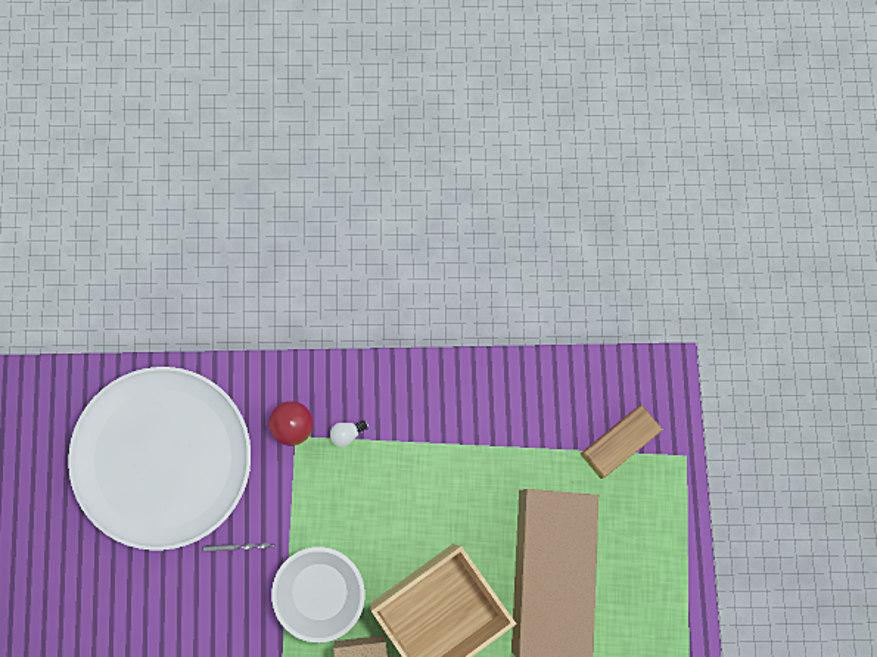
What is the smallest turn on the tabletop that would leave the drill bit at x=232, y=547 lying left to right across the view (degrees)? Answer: 4
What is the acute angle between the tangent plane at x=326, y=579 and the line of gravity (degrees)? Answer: 90
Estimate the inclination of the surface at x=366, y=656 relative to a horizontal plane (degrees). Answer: 0
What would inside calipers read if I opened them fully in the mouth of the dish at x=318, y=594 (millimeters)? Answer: 77
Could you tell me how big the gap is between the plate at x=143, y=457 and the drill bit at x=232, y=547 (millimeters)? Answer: 11
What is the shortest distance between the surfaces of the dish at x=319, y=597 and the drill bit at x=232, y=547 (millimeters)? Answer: 27
